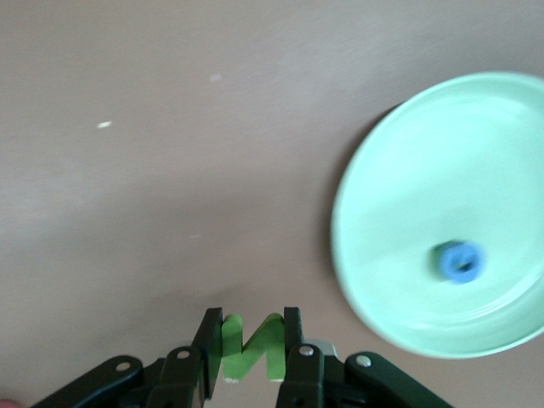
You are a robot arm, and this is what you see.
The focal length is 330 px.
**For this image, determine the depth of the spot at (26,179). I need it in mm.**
Approximately 225 millimeters.

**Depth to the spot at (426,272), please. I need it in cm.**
Approximately 25.0 centimeters.

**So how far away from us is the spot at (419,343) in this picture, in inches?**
9.6 inches.

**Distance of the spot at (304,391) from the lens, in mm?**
About 89 millimeters.

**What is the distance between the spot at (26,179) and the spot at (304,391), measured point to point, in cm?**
Best guess: 23.5 centimeters.

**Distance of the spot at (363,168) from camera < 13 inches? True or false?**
True.

